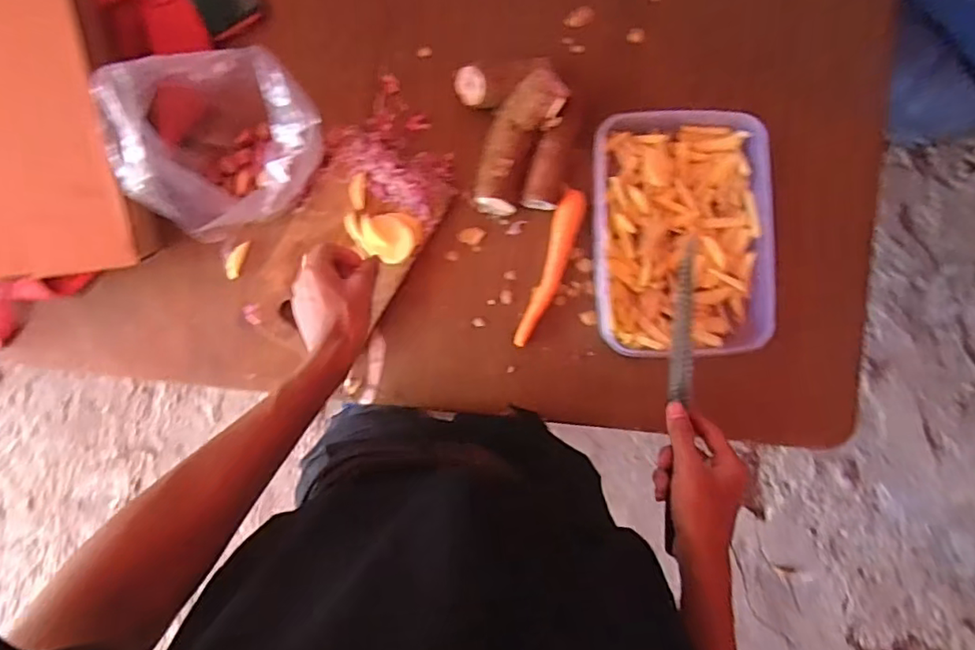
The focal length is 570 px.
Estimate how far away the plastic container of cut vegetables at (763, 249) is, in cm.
65.2
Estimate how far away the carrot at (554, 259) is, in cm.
65.1
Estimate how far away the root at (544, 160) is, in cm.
63.6
